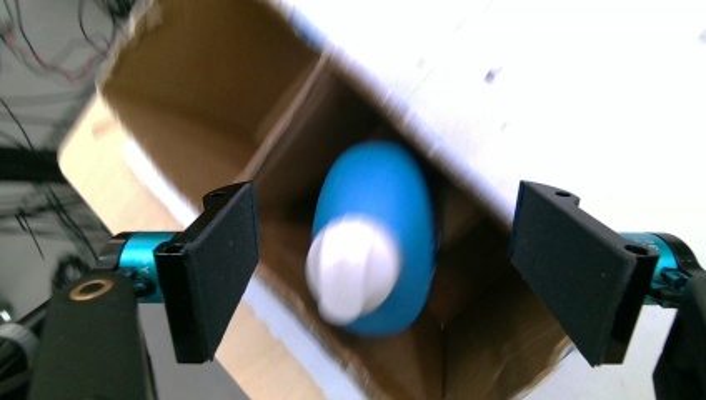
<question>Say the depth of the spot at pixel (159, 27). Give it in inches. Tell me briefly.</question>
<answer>Approximately 7.9 in.</answer>
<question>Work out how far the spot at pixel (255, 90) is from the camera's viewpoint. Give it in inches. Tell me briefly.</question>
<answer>11.5 in.</answer>
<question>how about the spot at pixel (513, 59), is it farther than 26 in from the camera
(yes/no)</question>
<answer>No.</answer>
